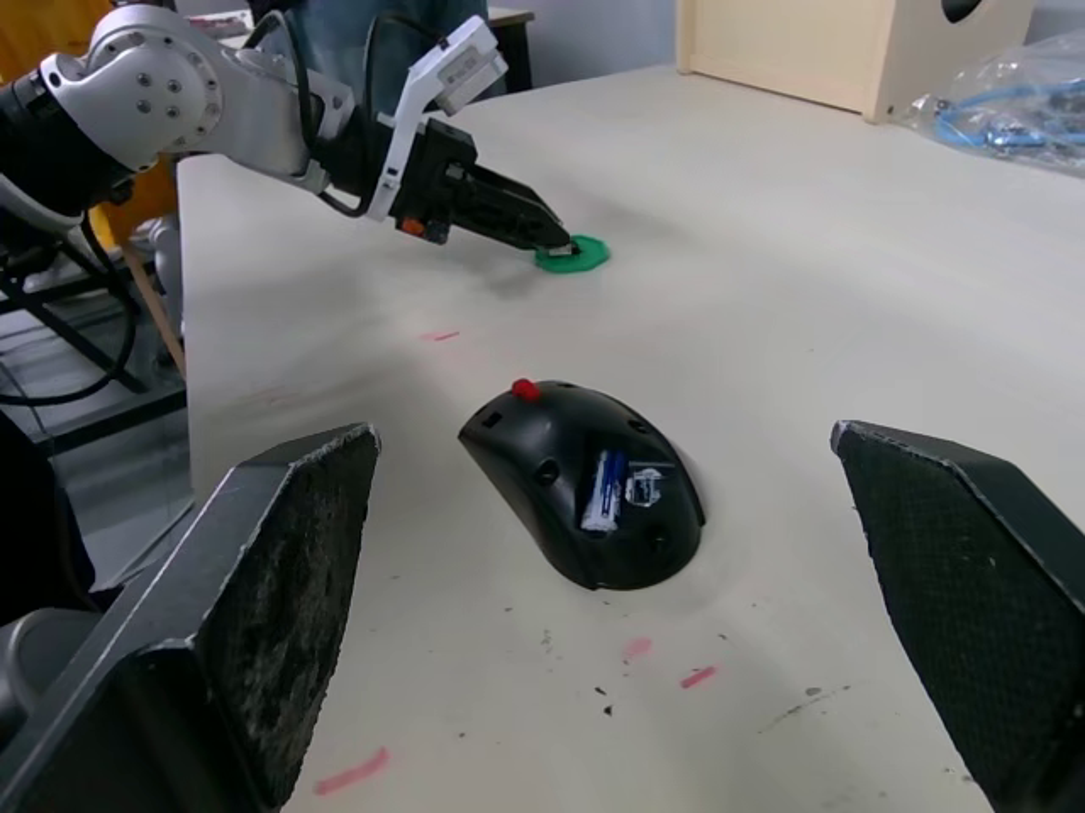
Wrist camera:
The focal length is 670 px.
| camera-nearest of the green toothed disc and the glossy black mouse cover | The glossy black mouse cover. |
| the glossy black mouse cover grip opening | 59 mm. |
